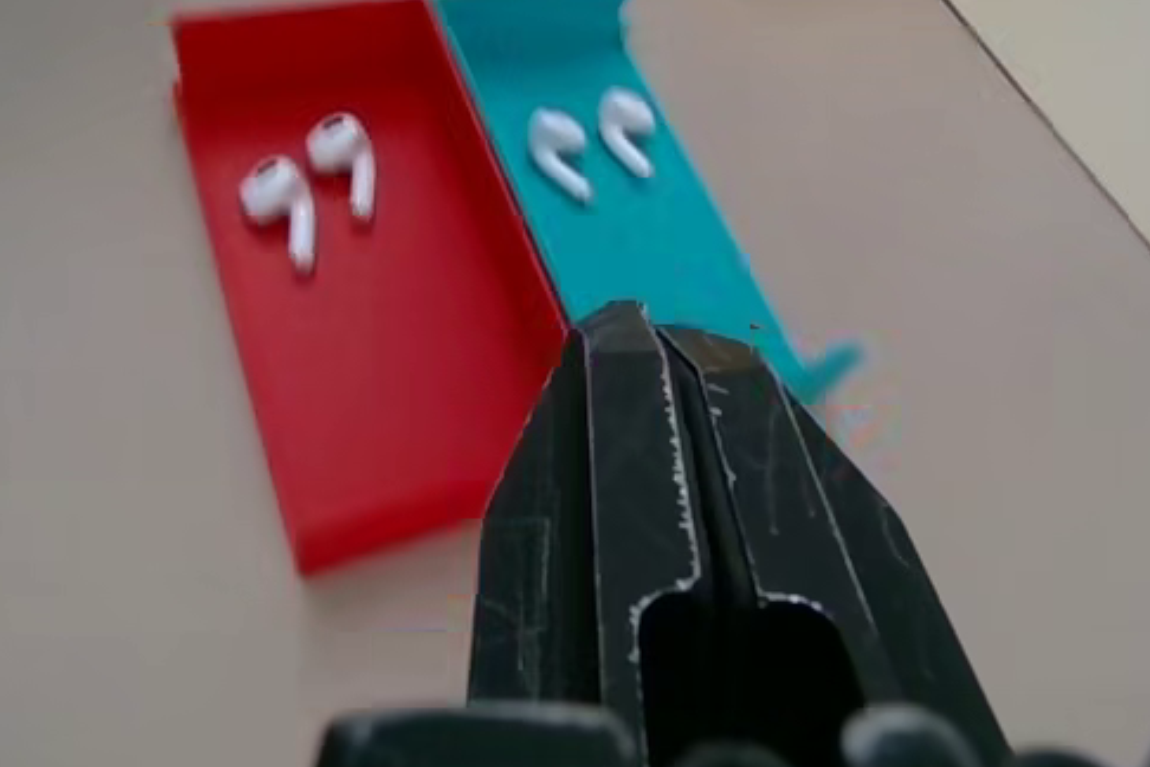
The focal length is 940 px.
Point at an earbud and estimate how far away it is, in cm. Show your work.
Location: (275, 190)
Opposite edges: (254, 172), (313, 236)
Span in pixels = √((313 − 254)² + (236 − 172)²) = 87 px
Actual span ≈ 2.5 cm
Distance from the camera = focal length × actual span ÷ span in pixels = 940 × 2.5 ÷ 87 = 27.0 cm
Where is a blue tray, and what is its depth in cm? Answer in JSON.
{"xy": [696, 268], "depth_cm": 28.4}
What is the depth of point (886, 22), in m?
0.373
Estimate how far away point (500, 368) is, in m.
0.250
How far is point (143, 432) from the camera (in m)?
0.224
